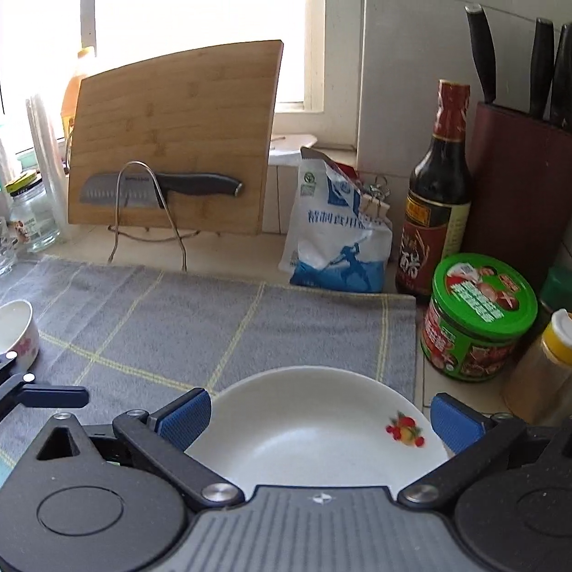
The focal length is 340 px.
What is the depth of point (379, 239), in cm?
36.3
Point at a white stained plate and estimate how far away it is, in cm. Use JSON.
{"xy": [296, 425], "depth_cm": 24.9}
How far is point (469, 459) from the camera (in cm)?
6.4
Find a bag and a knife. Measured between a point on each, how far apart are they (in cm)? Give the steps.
Bag: pixel (337, 247), depth ≈ 36.2 cm
Knife: pixel (482, 44), depth ≈ 21.3 cm
Offset in the image plane ≈ 21.7 cm
Depth offset = 36.2 - 21.3 = 14.9 cm
Total distance = √(offset in the image plane² + depth offset²) = √(21.7² + 14.9²) = 26.3 cm
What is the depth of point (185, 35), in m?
0.421
